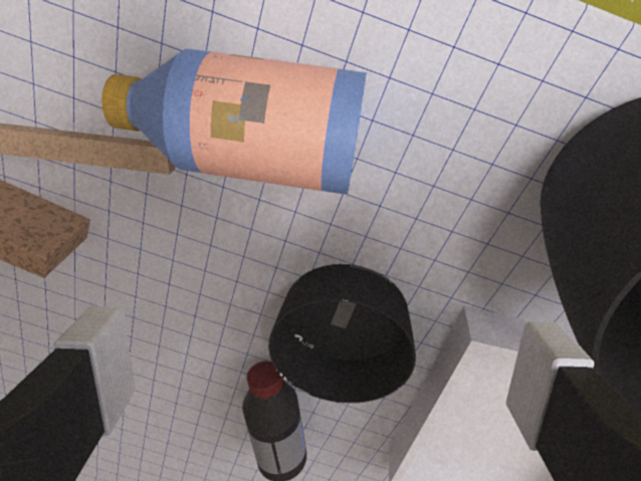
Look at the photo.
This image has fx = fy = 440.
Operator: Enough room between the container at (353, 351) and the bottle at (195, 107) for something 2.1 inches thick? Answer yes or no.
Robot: yes
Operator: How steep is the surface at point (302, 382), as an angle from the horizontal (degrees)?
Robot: 87
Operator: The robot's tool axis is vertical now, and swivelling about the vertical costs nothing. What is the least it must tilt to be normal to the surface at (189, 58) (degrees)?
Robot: 73
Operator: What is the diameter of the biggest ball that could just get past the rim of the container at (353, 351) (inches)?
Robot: 4.2
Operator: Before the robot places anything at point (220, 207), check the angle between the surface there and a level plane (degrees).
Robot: 0
